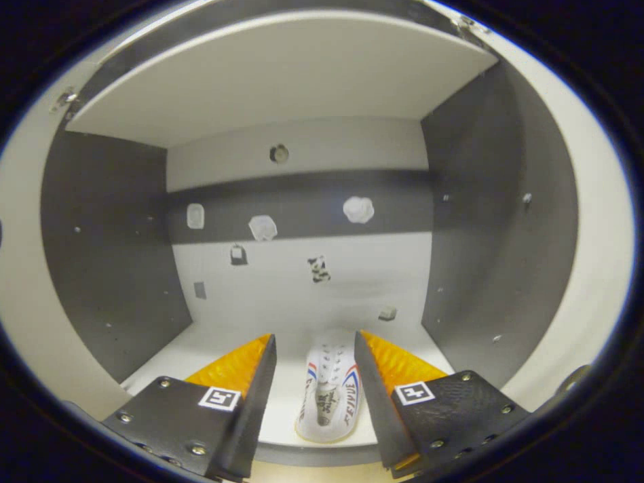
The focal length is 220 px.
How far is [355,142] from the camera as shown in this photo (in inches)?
11.93

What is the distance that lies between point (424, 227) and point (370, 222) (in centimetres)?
9.4

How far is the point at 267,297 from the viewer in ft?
1.188

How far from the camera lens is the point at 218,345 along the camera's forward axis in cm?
31.4

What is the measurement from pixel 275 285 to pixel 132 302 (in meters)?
0.245

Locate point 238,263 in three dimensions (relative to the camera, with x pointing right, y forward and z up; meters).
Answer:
(-0.141, 0.346, -0.042)

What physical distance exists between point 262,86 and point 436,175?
10.65 inches

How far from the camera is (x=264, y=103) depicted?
8.52 inches

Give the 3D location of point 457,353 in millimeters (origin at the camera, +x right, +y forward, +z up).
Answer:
(185, 212, -168)

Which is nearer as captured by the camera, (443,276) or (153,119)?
(153,119)

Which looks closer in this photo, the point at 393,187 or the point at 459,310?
the point at 459,310

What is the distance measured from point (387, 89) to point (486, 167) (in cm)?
14.6

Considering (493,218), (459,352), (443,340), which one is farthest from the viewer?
(443,340)

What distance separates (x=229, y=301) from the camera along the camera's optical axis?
365 mm

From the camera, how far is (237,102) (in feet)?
0.661

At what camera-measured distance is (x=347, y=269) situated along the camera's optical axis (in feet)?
1.155

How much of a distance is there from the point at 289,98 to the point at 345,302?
0.365m

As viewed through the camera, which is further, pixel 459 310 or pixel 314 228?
pixel 314 228

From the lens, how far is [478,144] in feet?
0.531

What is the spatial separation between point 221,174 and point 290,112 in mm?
156

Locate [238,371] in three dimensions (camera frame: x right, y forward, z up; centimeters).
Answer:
(-4.2, 8.8, -7.6)

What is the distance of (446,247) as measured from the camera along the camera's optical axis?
0.276 meters

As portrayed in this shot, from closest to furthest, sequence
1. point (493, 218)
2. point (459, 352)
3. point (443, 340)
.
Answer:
1. point (493, 218)
2. point (459, 352)
3. point (443, 340)
